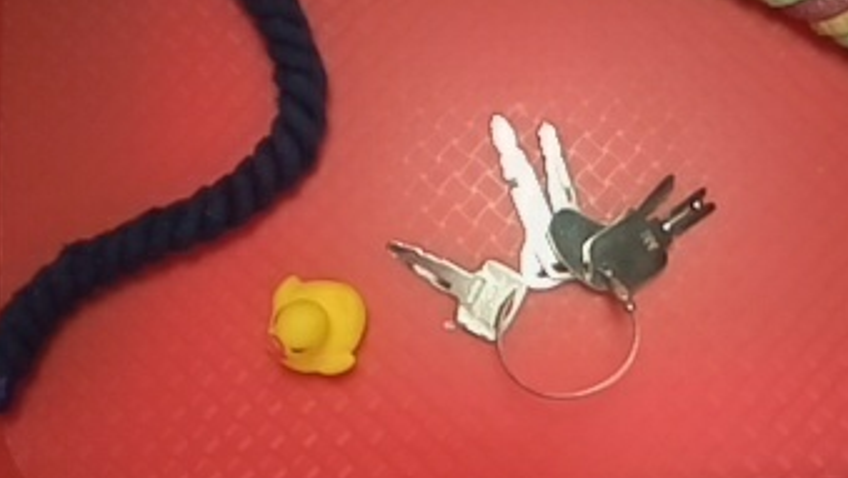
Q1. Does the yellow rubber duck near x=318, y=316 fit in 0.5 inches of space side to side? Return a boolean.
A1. False

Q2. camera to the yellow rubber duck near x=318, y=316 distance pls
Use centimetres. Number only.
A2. 26.0

